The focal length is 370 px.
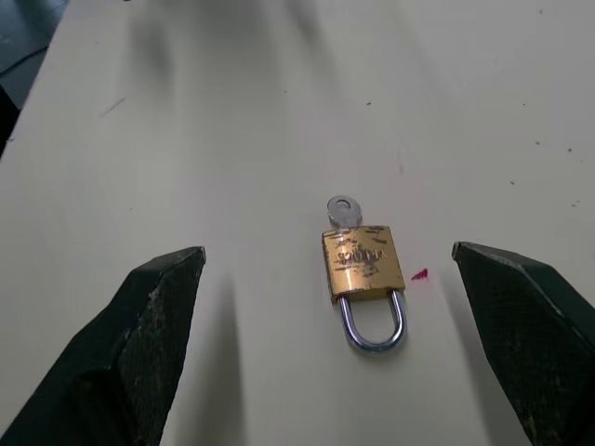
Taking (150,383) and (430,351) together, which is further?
(430,351)

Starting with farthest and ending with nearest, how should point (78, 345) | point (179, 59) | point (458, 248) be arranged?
point (179, 59) > point (458, 248) > point (78, 345)

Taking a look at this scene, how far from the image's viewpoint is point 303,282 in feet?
0.411

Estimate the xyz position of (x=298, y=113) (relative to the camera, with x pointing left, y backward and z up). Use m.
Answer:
(-0.003, -0.171, 0.051)

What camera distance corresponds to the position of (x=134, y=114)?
0.566 ft

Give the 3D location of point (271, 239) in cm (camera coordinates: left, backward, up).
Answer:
(0.8, -13.4, -0.6)

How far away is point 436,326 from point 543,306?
0.053 m

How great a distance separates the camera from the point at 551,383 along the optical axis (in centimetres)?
6.3

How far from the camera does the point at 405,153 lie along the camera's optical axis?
156 millimetres

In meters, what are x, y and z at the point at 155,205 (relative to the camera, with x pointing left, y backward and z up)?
(0.054, -0.145, 0.007)

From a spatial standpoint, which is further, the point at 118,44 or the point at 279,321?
the point at 118,44

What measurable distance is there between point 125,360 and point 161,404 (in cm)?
1.9

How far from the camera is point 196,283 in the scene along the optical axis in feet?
0.312

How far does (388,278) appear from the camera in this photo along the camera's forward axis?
0.383 feet

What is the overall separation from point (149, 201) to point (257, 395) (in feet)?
0.278

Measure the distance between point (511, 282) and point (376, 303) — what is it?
1.96 inches

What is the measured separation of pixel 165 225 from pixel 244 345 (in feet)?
0.183

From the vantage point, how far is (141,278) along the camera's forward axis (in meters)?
0.074

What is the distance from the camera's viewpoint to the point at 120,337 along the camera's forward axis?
0.196ft

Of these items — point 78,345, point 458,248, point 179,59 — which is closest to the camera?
point 78,345

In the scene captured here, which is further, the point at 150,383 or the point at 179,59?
the point at 179,59

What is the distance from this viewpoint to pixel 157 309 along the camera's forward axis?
7.0 cm
